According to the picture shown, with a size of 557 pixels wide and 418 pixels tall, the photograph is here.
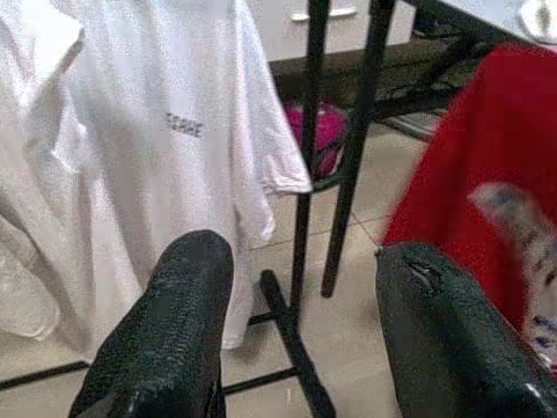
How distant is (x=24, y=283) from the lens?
552mm

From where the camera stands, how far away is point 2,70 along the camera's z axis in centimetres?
41.2

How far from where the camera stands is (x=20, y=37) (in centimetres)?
38.1

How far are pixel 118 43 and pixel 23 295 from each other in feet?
1.067

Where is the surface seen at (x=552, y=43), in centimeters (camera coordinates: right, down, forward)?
(22.6, -13.7, 39.4)

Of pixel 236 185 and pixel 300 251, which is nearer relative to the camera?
pixel 236 185

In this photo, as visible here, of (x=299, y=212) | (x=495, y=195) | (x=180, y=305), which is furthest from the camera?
(x=299, y=212)

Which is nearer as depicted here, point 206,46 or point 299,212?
point 206,46

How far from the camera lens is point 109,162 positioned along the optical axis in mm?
527

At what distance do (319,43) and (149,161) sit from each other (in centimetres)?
25.4

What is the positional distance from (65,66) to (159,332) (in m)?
0.391

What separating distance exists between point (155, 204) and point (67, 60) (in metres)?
0.219

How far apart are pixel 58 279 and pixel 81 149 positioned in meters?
0.219

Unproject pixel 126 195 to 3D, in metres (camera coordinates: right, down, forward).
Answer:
(-0.179, -0.016, 0.548)

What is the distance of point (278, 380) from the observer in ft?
3.057

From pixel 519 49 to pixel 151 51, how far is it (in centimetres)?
33.0

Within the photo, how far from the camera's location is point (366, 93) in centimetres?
75.5

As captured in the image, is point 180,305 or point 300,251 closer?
point 180,305

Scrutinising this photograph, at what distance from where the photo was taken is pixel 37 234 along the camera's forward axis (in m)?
0.537

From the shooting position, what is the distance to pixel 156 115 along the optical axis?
0.512 m

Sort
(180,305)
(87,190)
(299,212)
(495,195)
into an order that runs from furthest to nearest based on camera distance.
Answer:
(299,212) → (87,190) → (495,195) → (180,305)

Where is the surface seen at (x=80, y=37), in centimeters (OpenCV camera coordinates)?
(-16.5, -14.3, 38.9)

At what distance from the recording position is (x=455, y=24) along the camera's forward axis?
472 mm
